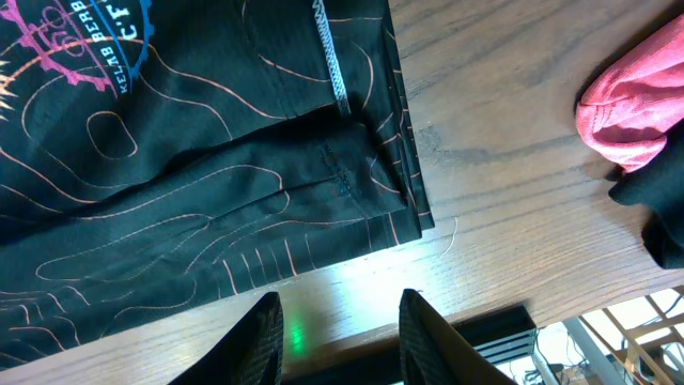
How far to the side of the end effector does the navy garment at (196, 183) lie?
56 mm to the left

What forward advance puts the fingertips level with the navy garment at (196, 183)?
52 mm

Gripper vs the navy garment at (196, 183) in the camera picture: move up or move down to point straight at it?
Up

